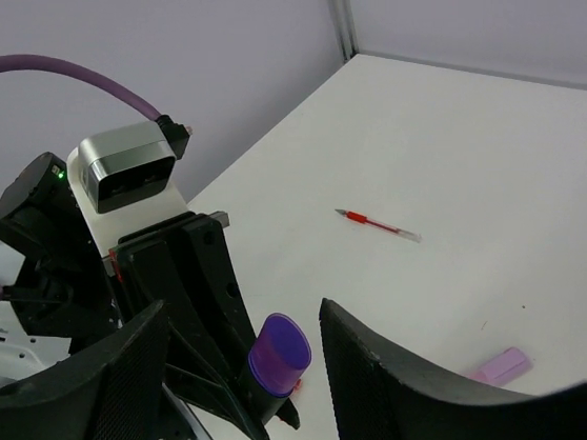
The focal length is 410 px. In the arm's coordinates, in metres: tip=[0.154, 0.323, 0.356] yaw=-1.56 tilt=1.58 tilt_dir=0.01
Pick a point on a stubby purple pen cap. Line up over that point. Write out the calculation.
Stubby purple pen cap: pixel (279, 357)
Spot straight below the gripper: (269, 346)
Error right in the picture ≈ 0.004 m
Error up in the picture ≈ -0.004 m
Picture right, in the arm's axes = (cos(yaw), sin(yaw)) = (cos(-1.56), sin(-1.56)) = (0.011, -1.000)
Picture up, in the arm's axes = (-sin(yaw), cos(yaw)) = (1.000, 0.011)
Move = error right * picture right + error up * picture up = 0.004 * (0.011, -1.000) + (-0.004) * (1.000, 0.011) = (-0.004, -0.004) m
Goal = tip + move = (0.154, 0.323) + (-0.004, -0.004) = (0.150, 0.319) m
Distance to move = sqrt((-0.004)^2 + (-0.004)^2) = 0.006 m
Already lined up (within 0.02 m)? 0.006 < 0.02, so yes
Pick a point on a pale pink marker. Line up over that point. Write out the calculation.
Pale pink marker: pixel (510, 363)
Spot straight below the gripper: (269, 346)
Error right in the picture ≈ 0.151 m
Error up in the picture ≈ 0.097 m (measured in the arm's xy plane; from this camera angle, the point appears below the landing spot)
Picture right, in the arm's axes = (cos(yaw), sin(yaw)) = (cos(-1.56), sin(-1.56)) = (0.011, -1.000)
Picture up, in the arm's axes = (-sin(yaw), cos(yaw)) = (1.000, 0.011)
Move = error right * picture right + error up * picture up = 0.151 * (0.011, -1.000) + 0.097 * (1.000, 0.011) = (0.099, -0.150) m
Goal = tip + move = (0.154, 0.323) + (0.099, -0.150) = (0.253, 0.173) m
Distance to move = sqrt(0.099^2 + (-0.150)^2) = 0.180 m
Already lined up (within 0.02 m)? 0.180 >= 0.02, so no
